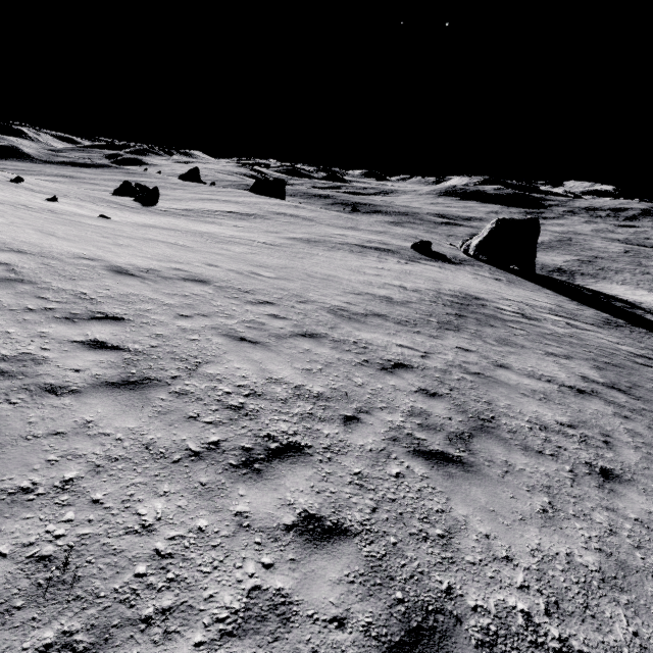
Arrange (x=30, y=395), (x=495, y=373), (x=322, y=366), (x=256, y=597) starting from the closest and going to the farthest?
(x=256, y=597) → (x=30, y=395) → (x=322, y=366) → (x=495, y=373)

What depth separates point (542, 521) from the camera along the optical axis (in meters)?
4.34

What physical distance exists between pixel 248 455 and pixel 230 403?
984mm

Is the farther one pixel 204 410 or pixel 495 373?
pixel 495 373

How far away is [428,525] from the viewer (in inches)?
146

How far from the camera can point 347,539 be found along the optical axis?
10.7 ft

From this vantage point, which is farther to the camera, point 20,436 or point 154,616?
point 20,436

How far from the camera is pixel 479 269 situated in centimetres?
3306

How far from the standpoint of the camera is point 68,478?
2920mm

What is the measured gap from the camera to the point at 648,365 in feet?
47.1

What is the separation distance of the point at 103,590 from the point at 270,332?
5426 mm

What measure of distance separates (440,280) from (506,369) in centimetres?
1415

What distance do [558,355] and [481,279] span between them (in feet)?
56.4

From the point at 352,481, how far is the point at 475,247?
4191cm

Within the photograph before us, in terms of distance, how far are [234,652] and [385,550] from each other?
160 centimetres

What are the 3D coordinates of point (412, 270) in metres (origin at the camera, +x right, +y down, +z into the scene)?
(6.23, -4.02, 23.58)

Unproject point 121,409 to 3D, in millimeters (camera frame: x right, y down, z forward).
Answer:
(-2417, 982, 3857)

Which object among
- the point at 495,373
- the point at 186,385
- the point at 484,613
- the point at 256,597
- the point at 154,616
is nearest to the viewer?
the point at 154,616

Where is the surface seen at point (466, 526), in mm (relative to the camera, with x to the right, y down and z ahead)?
(1657, 2369, 3857)

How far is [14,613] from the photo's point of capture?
2037mm

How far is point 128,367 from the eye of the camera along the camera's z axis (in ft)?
15.2

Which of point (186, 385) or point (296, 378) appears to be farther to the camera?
point (296, 378)

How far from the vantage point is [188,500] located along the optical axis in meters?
3.10
